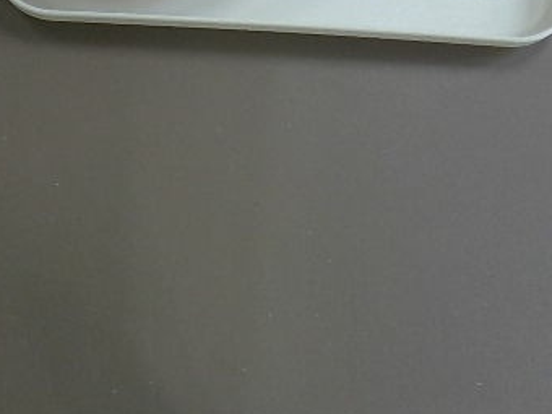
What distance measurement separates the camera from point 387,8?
417 millimetres

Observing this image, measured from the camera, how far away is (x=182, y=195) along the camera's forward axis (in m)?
0.373

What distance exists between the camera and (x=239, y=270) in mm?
365

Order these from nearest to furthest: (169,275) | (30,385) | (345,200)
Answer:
(30,385) < (169,275) < (345,200)

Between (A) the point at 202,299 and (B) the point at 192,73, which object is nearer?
(A) the point at 202,299

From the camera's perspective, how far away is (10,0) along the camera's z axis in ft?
1.255

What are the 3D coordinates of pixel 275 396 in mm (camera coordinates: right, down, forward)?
(0, 88, 350)

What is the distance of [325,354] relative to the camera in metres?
0.359

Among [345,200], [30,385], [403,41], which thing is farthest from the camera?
[403,41]

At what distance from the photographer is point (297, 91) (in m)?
0.398

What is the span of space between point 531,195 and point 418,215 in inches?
2.34

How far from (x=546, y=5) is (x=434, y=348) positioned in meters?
0.198

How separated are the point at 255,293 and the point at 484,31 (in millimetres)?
188

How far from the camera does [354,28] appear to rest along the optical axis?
1.324 ft

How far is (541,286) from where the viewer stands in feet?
1.257

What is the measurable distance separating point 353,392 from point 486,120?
0.157m

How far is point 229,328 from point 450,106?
164mm

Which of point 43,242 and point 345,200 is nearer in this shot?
point 43,242

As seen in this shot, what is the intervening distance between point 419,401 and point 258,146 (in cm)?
14.5

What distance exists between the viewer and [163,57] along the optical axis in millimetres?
393

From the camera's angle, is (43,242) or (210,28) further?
(210,28)

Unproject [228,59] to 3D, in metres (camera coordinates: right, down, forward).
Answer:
(-0.025, -0.077, 0.398)

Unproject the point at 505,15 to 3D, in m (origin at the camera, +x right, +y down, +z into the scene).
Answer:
(0.121, -0.102, 0.425)
